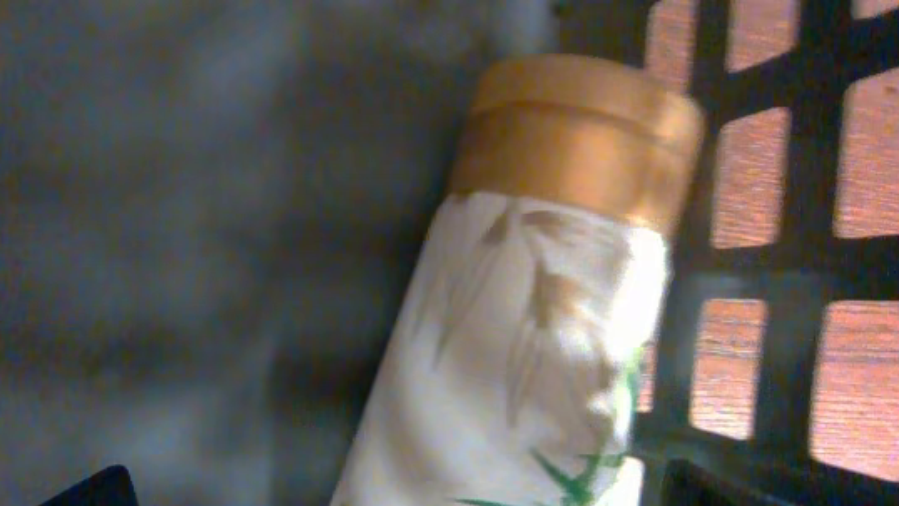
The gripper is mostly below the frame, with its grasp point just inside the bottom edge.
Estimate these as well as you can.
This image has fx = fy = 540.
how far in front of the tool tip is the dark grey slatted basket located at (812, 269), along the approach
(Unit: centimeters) The dark grey slatted basket located at (812, 269) lies ahead of the gripper tips, along the gripper axis, by 1.1 centimeters.
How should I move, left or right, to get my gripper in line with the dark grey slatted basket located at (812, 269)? Measured against the claw, the dark grey slatted basket located at (812, 269) lies right.
